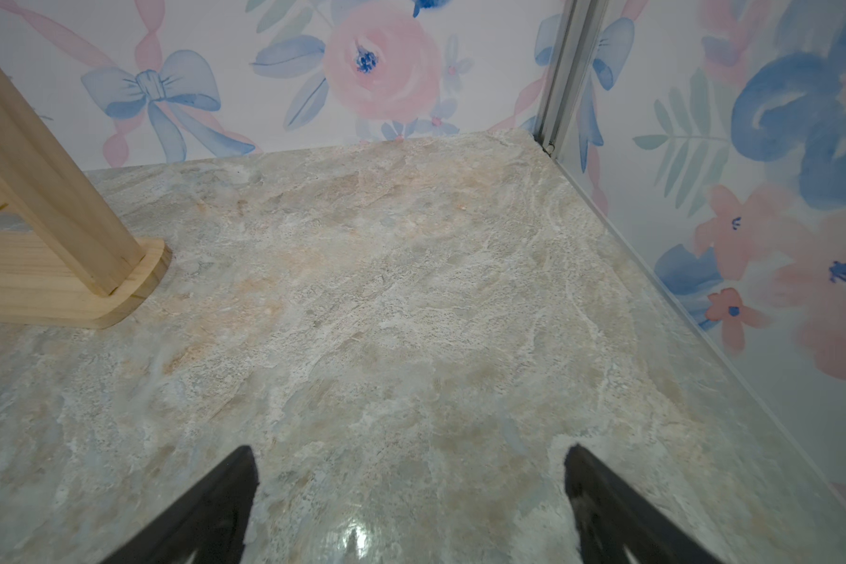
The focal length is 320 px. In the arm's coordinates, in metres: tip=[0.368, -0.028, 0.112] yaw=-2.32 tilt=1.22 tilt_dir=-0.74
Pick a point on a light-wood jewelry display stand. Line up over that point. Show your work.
Light-wood jewelry display stand: pixel (53, 286)
Spot straight below the gripper: (419, 524)
Error right in the image ≈ -0.306 m
Error up in the image ≈ 0.147 m
Image right, in the arm's axes = (cos(yaw), sin(yaw)) = (cos(-2.32), sin(-2.32)) = (-0.681, -0.732)
Image up, in the arm's axes = (-sin(yaw), cos(yaw)) = (0.732, -0.681)
Move = error right × image right + error up × image up = -0.306 × (-0.681, -0.732) + 0.147 × (0.732, -0.681) = (0.316, 0.124) m
New position = tip + move = (0.368, -0.028) + (0.316, 0.124) = (0.684, 0.096) m
Distance to move = √(0.316² + 0.124²) = 0.339 m
Lined up before moving (within 0.02 m)? 0.339 ≥ 0.02, so no
